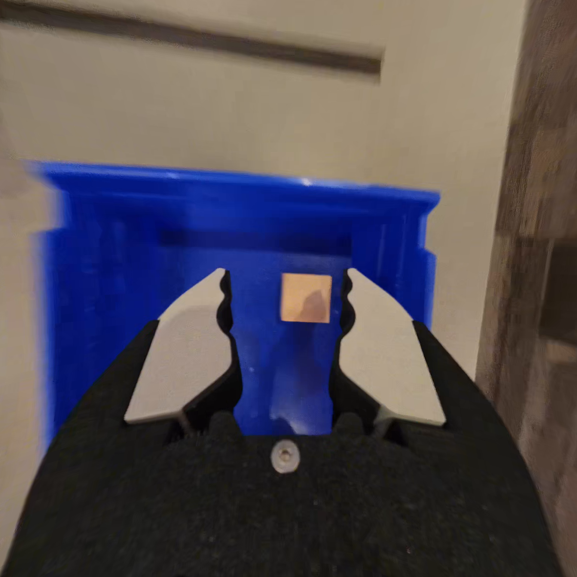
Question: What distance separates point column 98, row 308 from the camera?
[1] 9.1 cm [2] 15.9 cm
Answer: [2] 15.9 cm

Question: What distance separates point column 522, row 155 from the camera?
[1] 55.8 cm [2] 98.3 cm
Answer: [2] 98.3 cm

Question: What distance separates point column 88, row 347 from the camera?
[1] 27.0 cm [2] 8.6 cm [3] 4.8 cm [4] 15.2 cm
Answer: [4] 15.2 cm

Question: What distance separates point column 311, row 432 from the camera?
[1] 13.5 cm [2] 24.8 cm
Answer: [2] 24.8 cm

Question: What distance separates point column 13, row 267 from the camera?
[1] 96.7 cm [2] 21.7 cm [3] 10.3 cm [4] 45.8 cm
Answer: [2] 21.7 cm

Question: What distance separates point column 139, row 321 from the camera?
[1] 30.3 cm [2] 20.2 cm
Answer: [2] 20.2 cm

